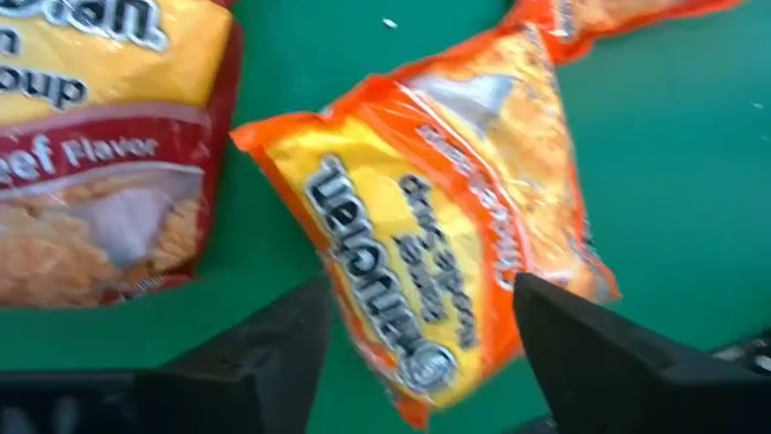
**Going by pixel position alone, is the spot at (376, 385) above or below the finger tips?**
below

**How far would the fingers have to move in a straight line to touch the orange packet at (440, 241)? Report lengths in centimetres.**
2.6

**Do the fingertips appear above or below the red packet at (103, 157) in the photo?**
below

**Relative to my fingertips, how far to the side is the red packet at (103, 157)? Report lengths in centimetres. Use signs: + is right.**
-9.6

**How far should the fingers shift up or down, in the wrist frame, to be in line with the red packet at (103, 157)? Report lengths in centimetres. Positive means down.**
-3.4

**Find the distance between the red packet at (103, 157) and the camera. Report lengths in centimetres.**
11.6

